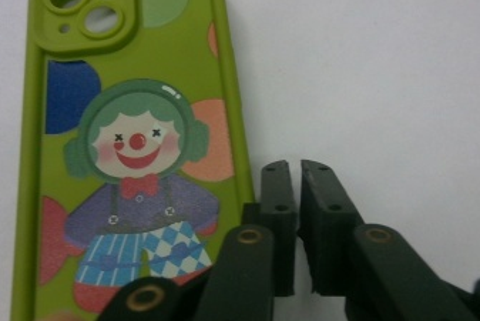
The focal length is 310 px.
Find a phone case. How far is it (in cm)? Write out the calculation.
Position in the image: (136, 184)
Edges: (22, 164), (247, 164)
Apparent size = 247 - 22 = 225 px
True size ≈ 7.7 cm
Depth = focal length × true size / apparent size = 310 × 7.7 / 225 = 10.6 cm
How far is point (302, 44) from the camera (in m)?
0.14
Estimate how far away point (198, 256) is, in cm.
10.0
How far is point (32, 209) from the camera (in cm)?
10.2
